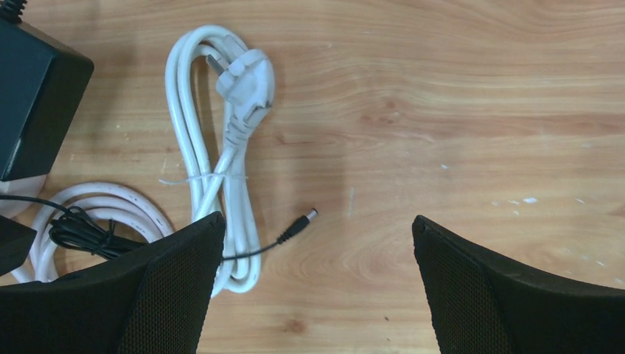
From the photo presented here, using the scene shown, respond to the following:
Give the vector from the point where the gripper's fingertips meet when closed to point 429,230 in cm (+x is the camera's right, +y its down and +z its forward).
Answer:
(4.5, 0.2, -2.2)

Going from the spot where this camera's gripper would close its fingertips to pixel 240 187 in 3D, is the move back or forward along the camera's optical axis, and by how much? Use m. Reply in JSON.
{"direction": "forward", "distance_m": 0.055}

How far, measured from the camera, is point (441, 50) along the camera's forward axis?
0.694ft

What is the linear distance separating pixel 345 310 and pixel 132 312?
0.186 meters

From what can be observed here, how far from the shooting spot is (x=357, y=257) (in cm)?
23.3

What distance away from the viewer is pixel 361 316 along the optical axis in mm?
241

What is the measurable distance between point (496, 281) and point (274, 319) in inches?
7.65

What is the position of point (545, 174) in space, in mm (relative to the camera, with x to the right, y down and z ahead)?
(164, -4, 228)

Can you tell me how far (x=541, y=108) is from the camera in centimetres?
22.0

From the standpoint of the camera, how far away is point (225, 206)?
0.214 metres

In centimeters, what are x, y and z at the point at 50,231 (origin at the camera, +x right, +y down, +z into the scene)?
(-16.3, 3.1, 19.2)

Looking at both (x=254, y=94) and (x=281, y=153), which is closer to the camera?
(x=254, y=94)

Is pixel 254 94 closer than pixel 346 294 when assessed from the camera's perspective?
Yes

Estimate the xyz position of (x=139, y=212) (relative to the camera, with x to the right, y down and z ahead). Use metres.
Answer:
(-0.121, 0.022, 0.215)

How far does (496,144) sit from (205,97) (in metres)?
0.203

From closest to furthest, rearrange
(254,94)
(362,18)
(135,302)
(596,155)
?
(135,302), (254,94), (362,18), (596,155)

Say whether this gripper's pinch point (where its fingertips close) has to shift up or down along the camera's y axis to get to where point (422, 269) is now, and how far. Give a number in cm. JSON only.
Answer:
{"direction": "down", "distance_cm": 1.9}

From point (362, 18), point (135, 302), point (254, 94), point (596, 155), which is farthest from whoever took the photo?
point (596, 155)

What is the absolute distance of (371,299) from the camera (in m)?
0.239

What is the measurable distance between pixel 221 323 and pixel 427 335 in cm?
15.9

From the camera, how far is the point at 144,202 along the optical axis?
0.215 meters

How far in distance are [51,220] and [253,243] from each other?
12.3 cm

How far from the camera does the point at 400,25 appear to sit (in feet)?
0.683

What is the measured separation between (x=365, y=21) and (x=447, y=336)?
7.34 inches

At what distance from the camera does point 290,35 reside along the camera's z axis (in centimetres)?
20.7

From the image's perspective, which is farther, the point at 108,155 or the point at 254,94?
the point at 108,155

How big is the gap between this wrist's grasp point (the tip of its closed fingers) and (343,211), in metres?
0.080
